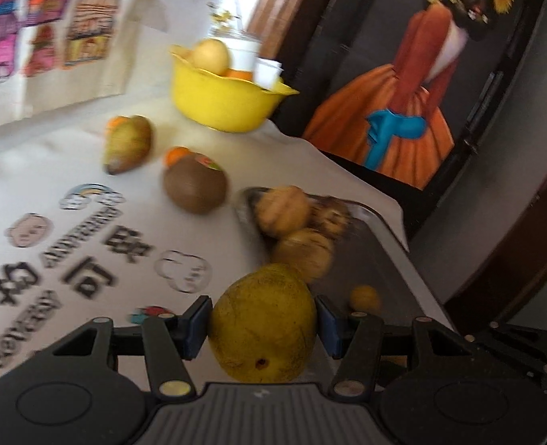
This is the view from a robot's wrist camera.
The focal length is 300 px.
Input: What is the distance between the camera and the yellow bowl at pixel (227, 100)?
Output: The depth at the yellow bowl at pixel (227, 100) is 393 mm.
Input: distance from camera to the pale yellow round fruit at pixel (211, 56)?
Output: The pale yellow round fruit at pixel (211, 56) appears at a camera distance of 342 mm.
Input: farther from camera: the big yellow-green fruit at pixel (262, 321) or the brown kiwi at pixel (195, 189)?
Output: Out of the big yellow-green fruit at pixel (262, 321) and the brown kiwi at pixel (195, 189), the one further from the camera is the brown kiwi.
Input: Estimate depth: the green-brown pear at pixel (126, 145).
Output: In camera coordinates, the green-brown pear at pixel (126, 145) has a depth of 256 mm.
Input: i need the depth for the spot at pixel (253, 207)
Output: From the viewpoint of this photo, the spot at pixel (253, 207) is 308 mm away.
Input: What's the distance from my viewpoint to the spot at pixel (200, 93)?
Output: The distance between the lens and the spot at pixel (200, 93) is 388 mm.
